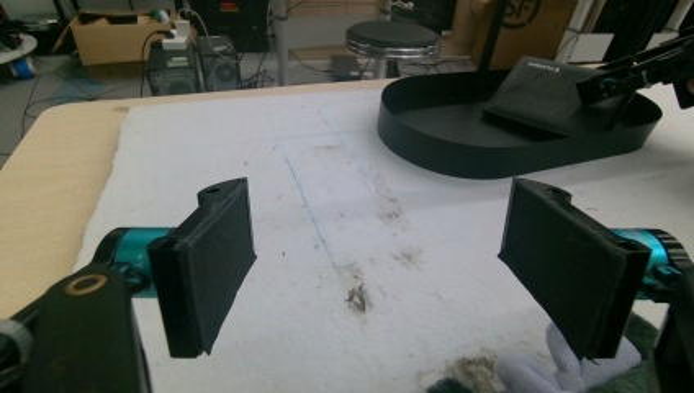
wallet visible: true
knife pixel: knife not found
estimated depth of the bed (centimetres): no bed visible
